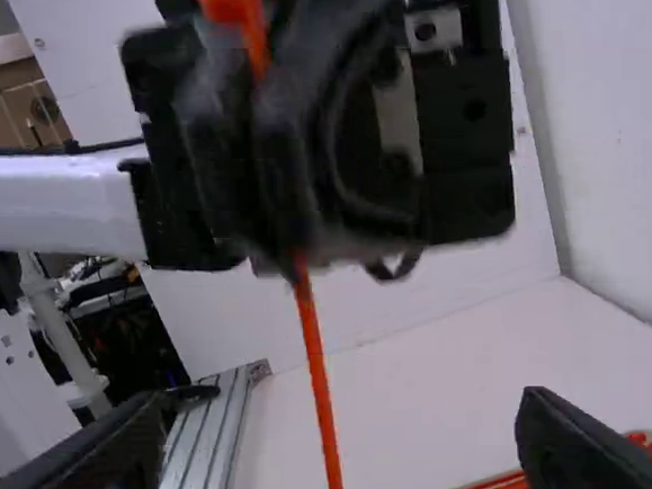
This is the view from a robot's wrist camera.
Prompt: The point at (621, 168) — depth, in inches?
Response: 25.1

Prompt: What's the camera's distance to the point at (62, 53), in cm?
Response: 73.2

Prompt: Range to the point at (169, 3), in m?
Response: 0.196

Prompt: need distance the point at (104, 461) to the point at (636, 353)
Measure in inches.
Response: 28.5

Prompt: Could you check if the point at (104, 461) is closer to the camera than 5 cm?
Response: No.

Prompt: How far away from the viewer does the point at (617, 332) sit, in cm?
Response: 65.8

